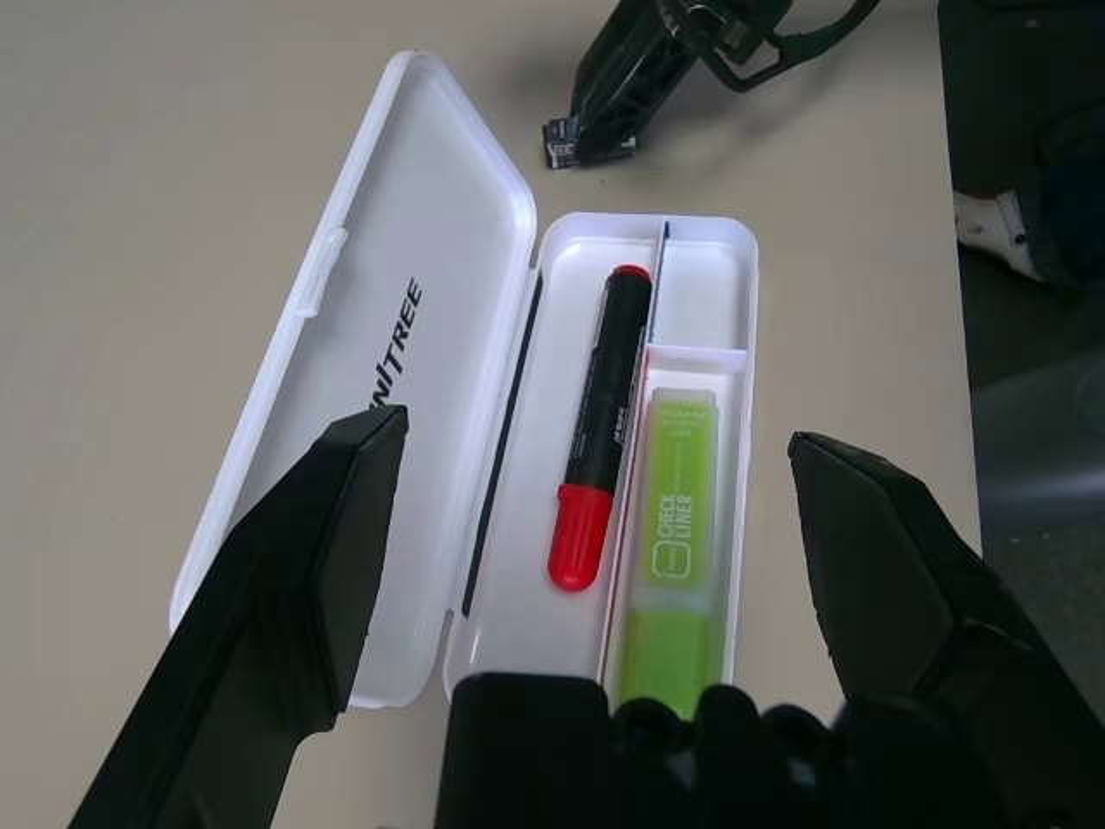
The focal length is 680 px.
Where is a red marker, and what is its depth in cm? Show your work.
Position in the image: (594, 434)
Endpoints: (577, 424), (625, 433)
Size in pixels = sqrt((625 - 577)^2 + (433 - 424)^2) = 49 px
True size ≈ 1.7 cm
Distance from the camera = focal length * true size / size in pixels = 680 * 1.7 / 49 = 23.6 cm
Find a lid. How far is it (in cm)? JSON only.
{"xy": [356, 380], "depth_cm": 20.0}
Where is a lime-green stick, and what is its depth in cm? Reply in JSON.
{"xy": [674, 551], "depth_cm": 21.7}
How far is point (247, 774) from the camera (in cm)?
7.1
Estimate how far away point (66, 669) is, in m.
0.24
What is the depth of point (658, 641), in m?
0.21
